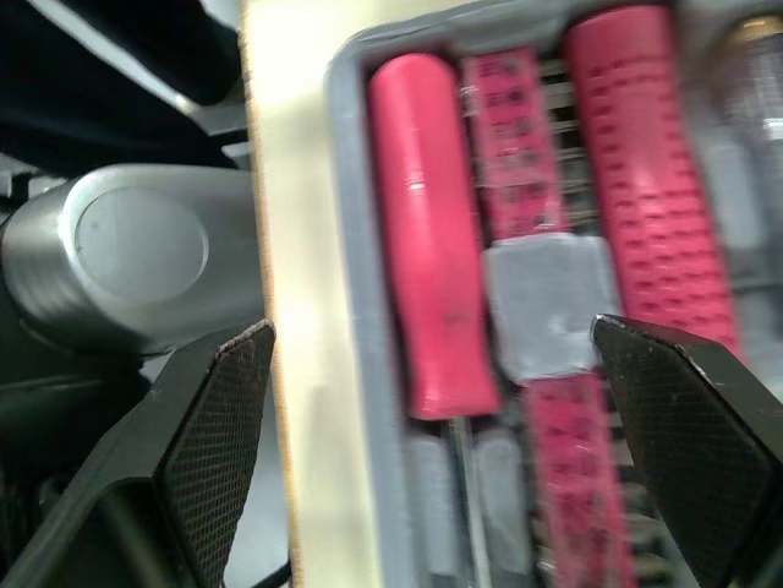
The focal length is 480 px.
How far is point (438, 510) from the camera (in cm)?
10.9
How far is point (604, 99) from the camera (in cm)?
11.1
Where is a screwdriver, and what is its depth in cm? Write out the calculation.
Position in the image: (428, 207)
Edge pixels: (402, 326), (483, 316)
Span in the image = √((483 − 402)² + (326 − 316)²) = 82 px
Actual span ≈ 1.9 cm
Distance = focal length × actual span / span in the image = 480 × 1.9 / 82 = 11.1 cm
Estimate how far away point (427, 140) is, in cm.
11.4
